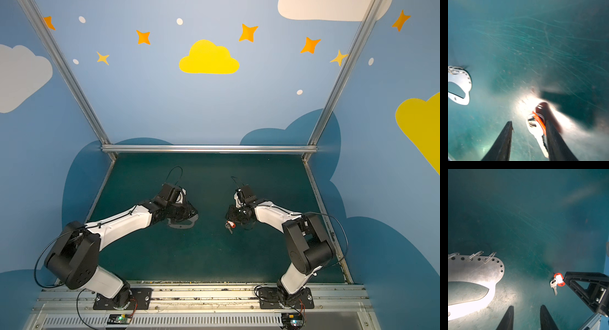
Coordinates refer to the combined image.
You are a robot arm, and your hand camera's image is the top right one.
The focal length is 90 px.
(1) how far sideways is the keys @ (x=535, y=129) from the tool tip
(Unit: centimetres) Reply in plain English.
Solution: The lateral offset of the keys @ (x=535, y=129) from the gripper fingertips is 1.2 centimetres right.
(2) Looking at this photo, what's the depth of the keys @ (x=535, y=129) (centimetres)? Reply in plain English.
Solution: By my estimate, the keys @ (x=535, y=129) are 12.4 centimetres from the camera.
